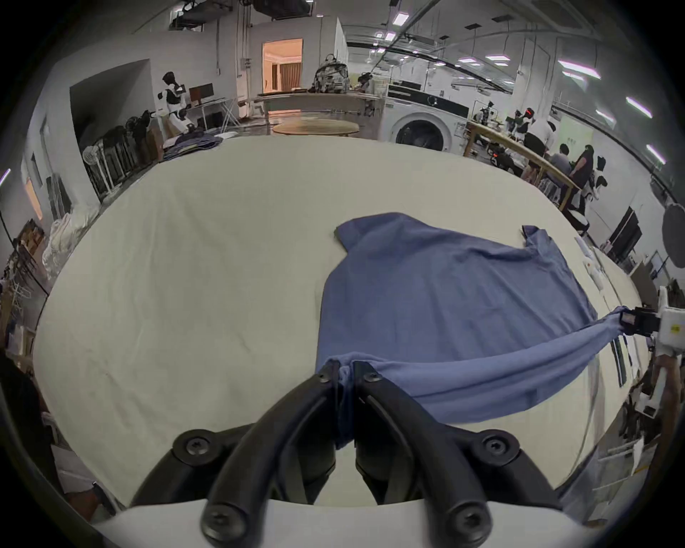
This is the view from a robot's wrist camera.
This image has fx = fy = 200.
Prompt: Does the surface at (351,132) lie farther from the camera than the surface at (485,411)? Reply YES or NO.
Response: YES

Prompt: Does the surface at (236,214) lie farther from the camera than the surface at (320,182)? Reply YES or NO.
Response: NO

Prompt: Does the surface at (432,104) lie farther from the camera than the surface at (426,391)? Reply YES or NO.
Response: YES

